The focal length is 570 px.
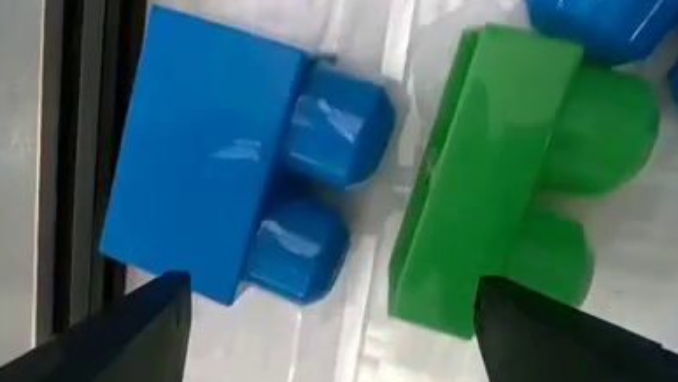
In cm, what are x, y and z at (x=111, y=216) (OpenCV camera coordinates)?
(-5.6, 0.6, 13.4)

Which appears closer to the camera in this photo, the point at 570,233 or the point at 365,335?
the point at 570,233

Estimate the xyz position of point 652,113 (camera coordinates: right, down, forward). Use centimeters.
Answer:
(5.9, -1.5, 11.5)

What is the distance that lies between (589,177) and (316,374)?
0.095 m

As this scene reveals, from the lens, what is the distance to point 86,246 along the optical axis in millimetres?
161

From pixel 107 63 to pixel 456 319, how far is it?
111 mm

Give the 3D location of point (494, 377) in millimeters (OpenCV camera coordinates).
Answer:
(26, 32, 100)

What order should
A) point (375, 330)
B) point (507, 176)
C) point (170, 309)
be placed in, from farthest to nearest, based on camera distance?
point (375, 330) > point (507, 176) > point (170, 309)

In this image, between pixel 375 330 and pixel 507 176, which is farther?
pixel 375 330

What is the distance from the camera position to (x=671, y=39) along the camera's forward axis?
0.125 m

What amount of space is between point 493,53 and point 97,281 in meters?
0.128

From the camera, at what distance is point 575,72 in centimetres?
11.0

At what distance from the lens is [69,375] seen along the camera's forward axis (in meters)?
0.063

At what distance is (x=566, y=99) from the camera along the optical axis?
4.37 inches

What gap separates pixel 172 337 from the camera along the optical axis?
93mm

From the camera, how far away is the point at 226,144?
12.5 cm

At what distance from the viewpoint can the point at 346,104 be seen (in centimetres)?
12.3

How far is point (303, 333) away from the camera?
0.547 ft

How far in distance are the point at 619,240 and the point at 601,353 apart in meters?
0.078

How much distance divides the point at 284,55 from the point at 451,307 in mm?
63

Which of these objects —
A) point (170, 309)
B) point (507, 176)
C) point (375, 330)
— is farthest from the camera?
point (375, 330)

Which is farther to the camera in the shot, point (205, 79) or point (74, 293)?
point (74, 293)

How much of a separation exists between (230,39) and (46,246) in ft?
0.301
